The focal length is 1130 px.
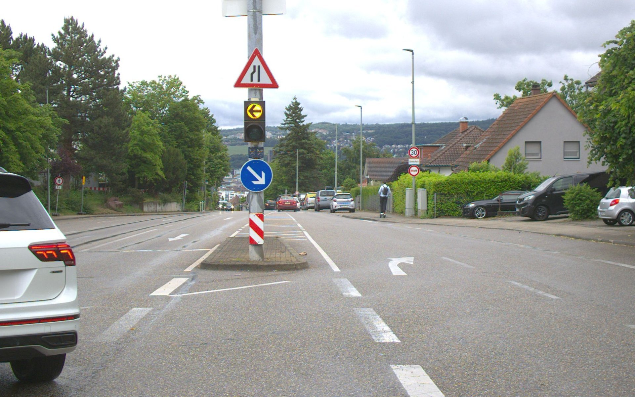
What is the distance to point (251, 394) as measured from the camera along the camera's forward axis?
8.08m

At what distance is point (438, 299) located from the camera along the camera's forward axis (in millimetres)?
14852

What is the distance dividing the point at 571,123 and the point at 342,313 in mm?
54140

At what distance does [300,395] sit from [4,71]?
205ft

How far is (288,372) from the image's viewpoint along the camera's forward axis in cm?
901

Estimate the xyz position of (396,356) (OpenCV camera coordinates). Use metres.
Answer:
(0.71, 1.41, 9.93)

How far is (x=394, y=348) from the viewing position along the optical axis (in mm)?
10416

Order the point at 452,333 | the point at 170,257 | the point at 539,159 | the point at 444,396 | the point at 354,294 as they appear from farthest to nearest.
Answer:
the point at 539,159
the point at 170,257
the point at 354,294
the point at 452,333
the point at 444,396

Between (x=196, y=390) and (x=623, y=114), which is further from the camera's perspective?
(x=623, y=114)

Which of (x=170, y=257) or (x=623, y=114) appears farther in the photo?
(x=623, y=114)

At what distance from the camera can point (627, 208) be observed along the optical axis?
4055 cm

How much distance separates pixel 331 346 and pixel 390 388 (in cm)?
207

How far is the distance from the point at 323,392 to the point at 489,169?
164ft

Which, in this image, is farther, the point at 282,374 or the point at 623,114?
the point at 623,114

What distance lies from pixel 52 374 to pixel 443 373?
3.14 meters

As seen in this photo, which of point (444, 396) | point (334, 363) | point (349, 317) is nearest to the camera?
point (444, 396)

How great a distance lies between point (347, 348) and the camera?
34.0 feet

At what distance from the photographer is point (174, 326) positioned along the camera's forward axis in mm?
11844

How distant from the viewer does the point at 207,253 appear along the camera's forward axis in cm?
2469

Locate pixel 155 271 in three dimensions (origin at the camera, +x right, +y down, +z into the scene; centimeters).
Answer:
(-277, 132, 1964)

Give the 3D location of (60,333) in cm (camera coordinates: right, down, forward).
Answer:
(-167, 90, 742)

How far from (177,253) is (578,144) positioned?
1757 inches

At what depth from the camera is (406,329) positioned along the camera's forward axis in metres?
11.7
